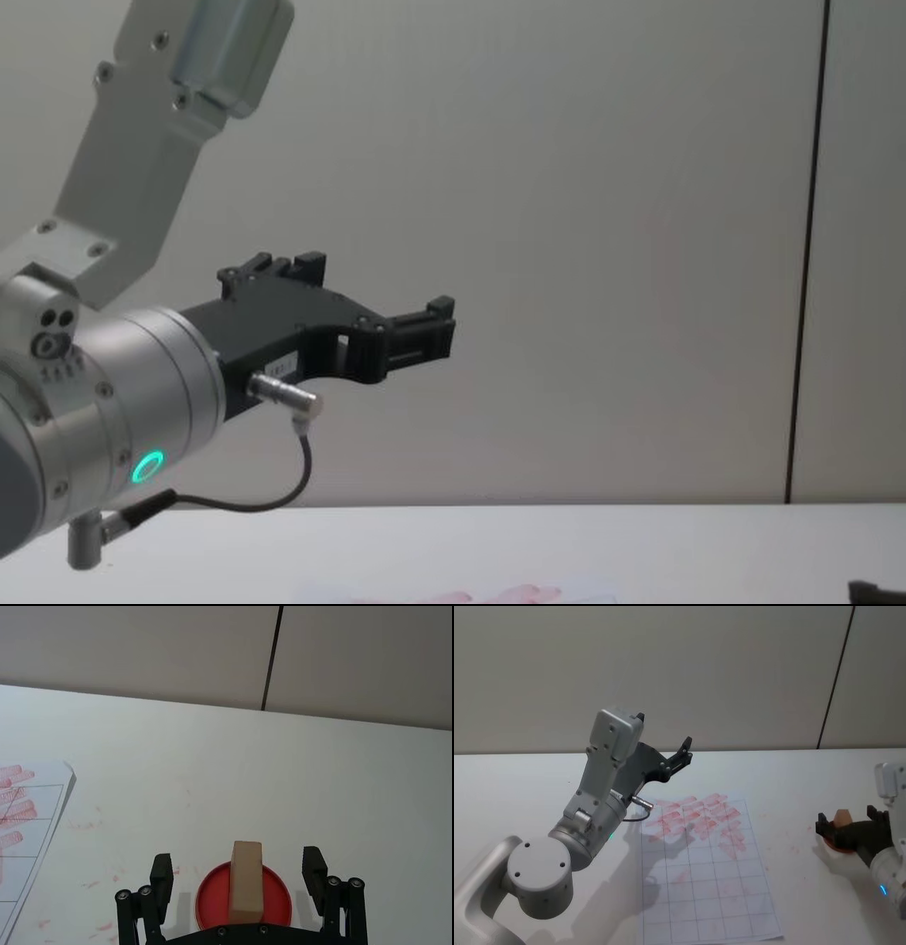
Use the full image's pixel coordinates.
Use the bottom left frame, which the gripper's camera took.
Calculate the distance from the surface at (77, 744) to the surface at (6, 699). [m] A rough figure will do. Around 0.11 m.
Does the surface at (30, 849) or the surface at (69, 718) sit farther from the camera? The surface at (69, 718) lies farther out.
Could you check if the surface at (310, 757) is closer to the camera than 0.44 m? yep
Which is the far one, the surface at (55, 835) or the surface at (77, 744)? That's the surface at (77, 744).
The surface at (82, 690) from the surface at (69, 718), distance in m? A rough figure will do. Somewhere around 0.07 m.
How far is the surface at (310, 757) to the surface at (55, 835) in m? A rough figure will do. roughly 0.24 m
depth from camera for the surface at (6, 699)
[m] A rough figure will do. 0.34 m or so.
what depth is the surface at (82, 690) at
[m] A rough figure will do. Depth: 0.38 m.
